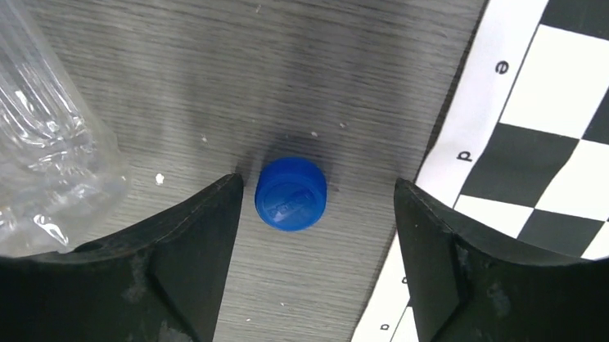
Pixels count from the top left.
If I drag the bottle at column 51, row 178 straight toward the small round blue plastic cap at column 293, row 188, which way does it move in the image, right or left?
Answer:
Right.
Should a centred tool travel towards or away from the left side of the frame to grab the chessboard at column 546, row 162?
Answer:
Away from.
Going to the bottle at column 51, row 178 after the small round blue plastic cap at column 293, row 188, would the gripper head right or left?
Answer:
Left.
